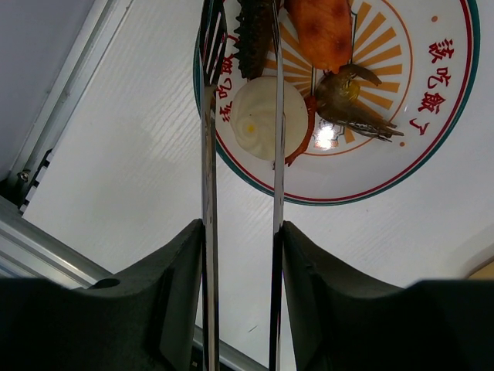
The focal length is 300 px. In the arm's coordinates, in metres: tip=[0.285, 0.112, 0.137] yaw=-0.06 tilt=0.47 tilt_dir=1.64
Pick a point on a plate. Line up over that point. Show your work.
Plate: at (419, 44)
Where the gripper would land: (254, 159)
Error right in the picture: about 0.118 m
Error up in the picture: about 0.089 m
Picture right, in the arm's axes = (cos(yaw), sin(yaw)) = (cos(-0.06), sin(-0.06)) = (0.998, -0.060)
Picture up, in the arm's axes = (-sin(yaw), cos(yaw)) = (0.060, 0.998)
Move = error right * picture right + error up * picture up = 0.118 * (0.998, -0.060) + 0.089 * (0.060, 0.998) = (0.123, 0.082) m
New position = tip + move = (0.285, 0.112) + (0.123, 0.082) = (0.408, 0.194) m
Length of the move = sqrt(0.123^2 + 0.082^2) = 0.148 m
Already lined up (within 0.02 m)? 0.148 >= 0.02, so no
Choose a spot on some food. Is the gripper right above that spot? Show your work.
Food: at (252, 119)
Where the gripper would land: (254, 159)
Error right in the picture: about 0.000 m
Error up in the picture: about 0.040 m
Picture right, in the arm's axes = (cos(yaw), sin(yaw)) = (cos(-0.06), sin(-0.06)) = (0.998, -0.060)
Picture up, in the arm's axes = (-sin(yaw), cos(yaw)) = (0.060, 0.998)
Move = error right * picture right + error up * picture up = 0.000 * (0.998, -0.060) + 0.040 * (0.060, 0.998) = (0.002, 0.040) m
New position = tip + move = (0.285, 0.112) + (0.002, 0.040) = (0.287, 0.152) m
Length of the move = sqrt(0.002^2 + 0.040^2) = 0.040 m
Lined up (within 0.02 m)? 0.040 >= 0.02, so no
